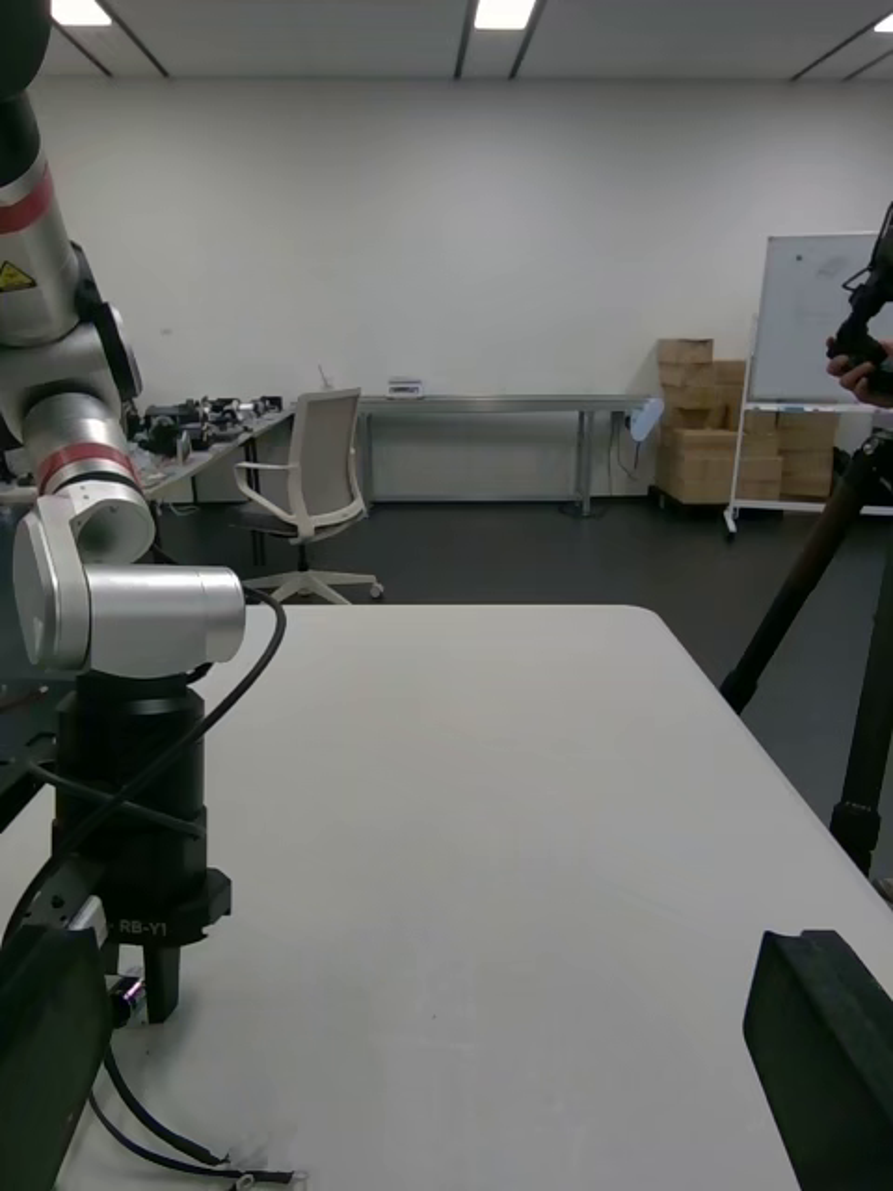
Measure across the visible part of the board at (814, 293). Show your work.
Real size ≈ 83.0 cm
Edges: (800, 398), (822, 237)
Size in pixels = √((822 - 800)² + (398 - 237)²) = 162 px
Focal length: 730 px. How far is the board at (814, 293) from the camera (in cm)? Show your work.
Depth = focal length · real size / size in pixels = 730 · 83.0 / 162 = 374.0 cm
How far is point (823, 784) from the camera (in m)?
2.083
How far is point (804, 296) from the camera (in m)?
3.948
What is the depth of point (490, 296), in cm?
488.6
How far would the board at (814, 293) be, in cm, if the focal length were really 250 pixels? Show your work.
Depth = focal length · real size / size in pixels = 250 · 83.0 / 162 = 128.1 cm
